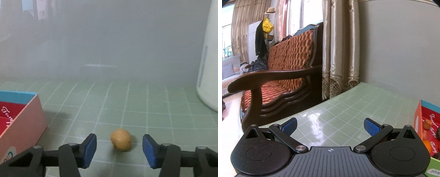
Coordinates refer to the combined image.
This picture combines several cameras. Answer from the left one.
**The red-lined cardboard box at pixel [21, 117] and the green grid tablecloth at pixel [168, 121]: which one is nearer to the camera? Tell me briefly.**
Looks like the red-lined cardboard box.

**Range to the small round tan fruit at pixel [121, 139]? A rough figure will do. Tell me briefly.**
Maybe 176 mm.

**Range to the point at [24, 100]? A rough figure will do. Tell me briefly.**
Depth: 216 mm.

**which is deeper the point at [53, 117] or the point at [132, 162]
Tell me briefly.**
The more distant is the point at [53, 117].

**is the point at [56, 133] closer than 500 mm to the camera**
yes

